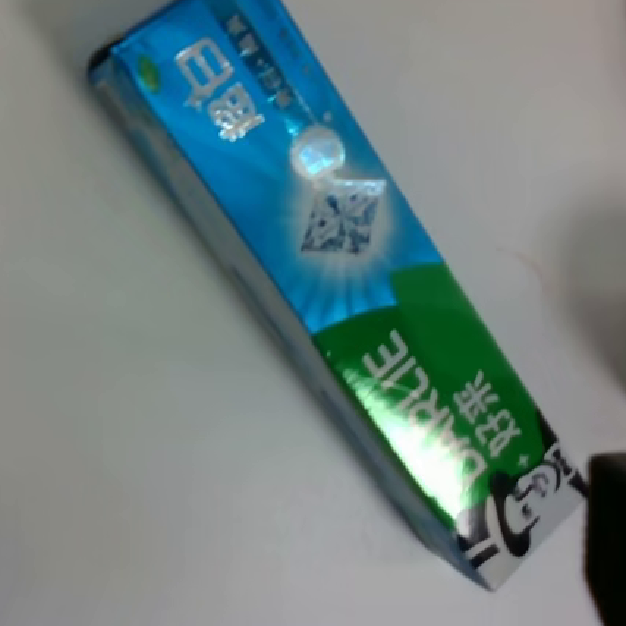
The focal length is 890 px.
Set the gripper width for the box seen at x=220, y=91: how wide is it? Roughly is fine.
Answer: 65 mm
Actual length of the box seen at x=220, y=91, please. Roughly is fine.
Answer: 232 mm
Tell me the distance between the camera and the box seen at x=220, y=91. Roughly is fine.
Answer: 277 mm
